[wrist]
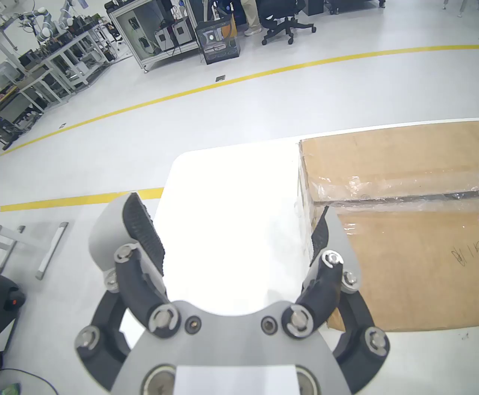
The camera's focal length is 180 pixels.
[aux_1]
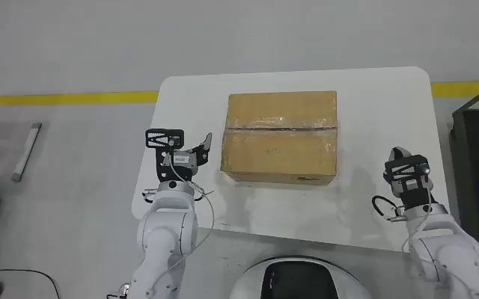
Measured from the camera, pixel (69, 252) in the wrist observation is 132.2 cm away.
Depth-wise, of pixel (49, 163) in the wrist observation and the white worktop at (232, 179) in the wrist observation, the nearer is the white worktop at (232, 179) in the wrist observation.
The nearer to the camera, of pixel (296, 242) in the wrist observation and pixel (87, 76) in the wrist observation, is pixel (296, 242) in the wrist observation.
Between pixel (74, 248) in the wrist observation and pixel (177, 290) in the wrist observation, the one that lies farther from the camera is pixel (74, 248) in the wrist observation.
